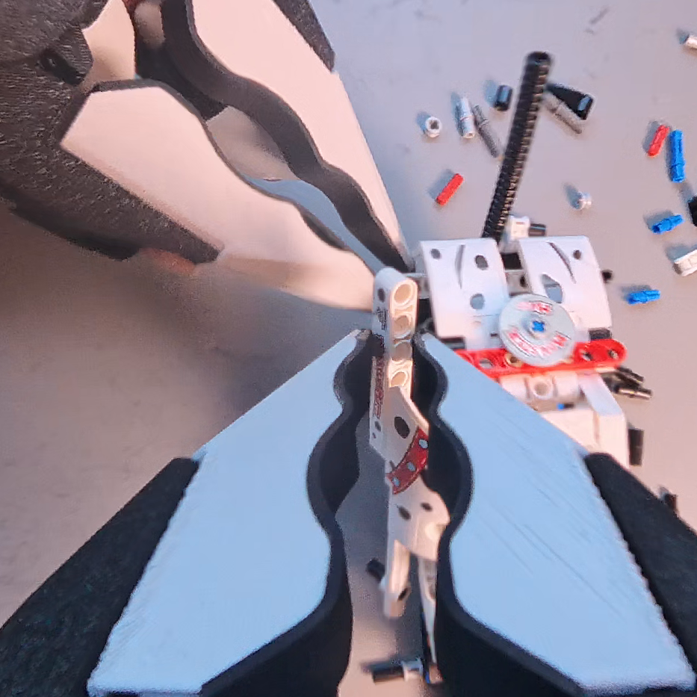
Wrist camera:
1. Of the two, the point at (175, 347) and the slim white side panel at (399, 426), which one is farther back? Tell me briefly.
The point at (175, 347), I'd say.
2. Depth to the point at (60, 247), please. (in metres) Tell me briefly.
Roughly 0.241 m from the viewpoint.
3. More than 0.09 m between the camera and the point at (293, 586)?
No
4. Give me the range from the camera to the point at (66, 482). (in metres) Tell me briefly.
0.226 m or so.
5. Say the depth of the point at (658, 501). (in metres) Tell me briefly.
It's about 0.082 m away.
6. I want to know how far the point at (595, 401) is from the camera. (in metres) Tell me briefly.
The camera is 0.168 m from the point at (595, 401).
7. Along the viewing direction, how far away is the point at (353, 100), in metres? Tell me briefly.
It's 0.267 m away.
